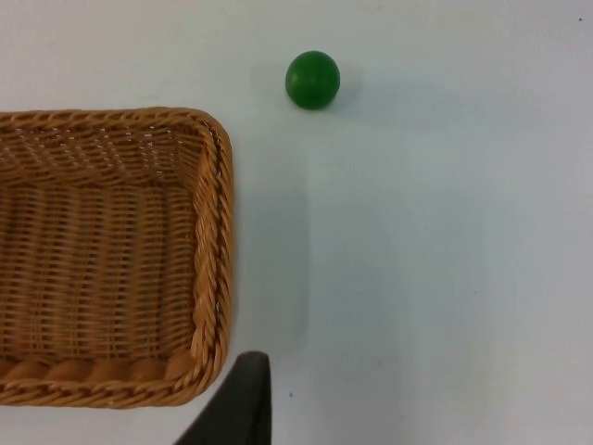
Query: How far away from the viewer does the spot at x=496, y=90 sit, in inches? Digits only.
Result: 18.5
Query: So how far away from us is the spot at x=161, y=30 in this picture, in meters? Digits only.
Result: 0.495
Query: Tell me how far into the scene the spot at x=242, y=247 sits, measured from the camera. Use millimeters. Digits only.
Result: 414
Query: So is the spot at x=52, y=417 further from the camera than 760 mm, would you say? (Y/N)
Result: N.
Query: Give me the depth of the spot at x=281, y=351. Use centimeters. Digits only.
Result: 38.4
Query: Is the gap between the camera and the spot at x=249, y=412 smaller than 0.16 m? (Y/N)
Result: Y.
